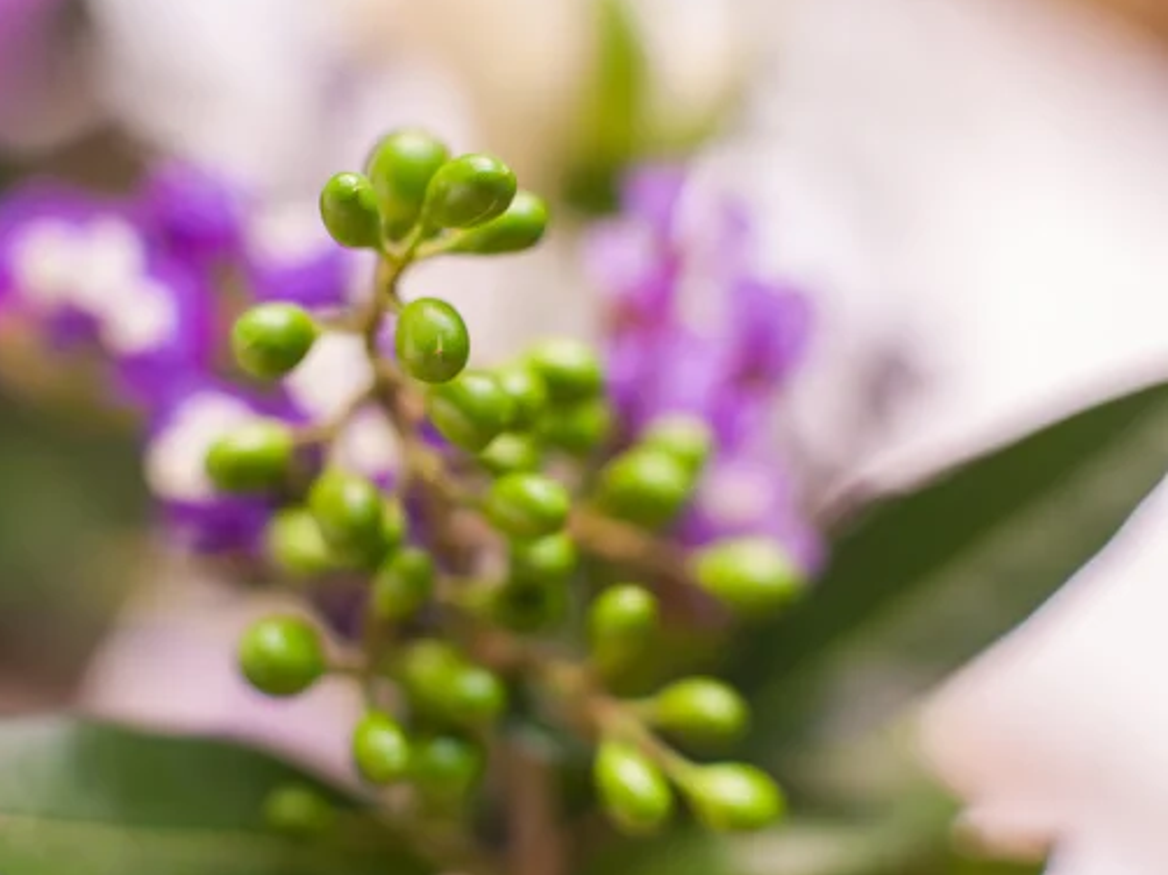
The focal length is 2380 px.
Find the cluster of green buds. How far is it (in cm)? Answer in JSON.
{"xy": [494, 536], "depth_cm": 15.1}
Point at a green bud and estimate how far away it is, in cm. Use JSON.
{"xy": [750, 575], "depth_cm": 15.4}
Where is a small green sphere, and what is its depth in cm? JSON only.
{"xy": [403, 175], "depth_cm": 13.1}
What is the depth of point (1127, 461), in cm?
15.6
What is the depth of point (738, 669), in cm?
17.8
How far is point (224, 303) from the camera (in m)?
0.164
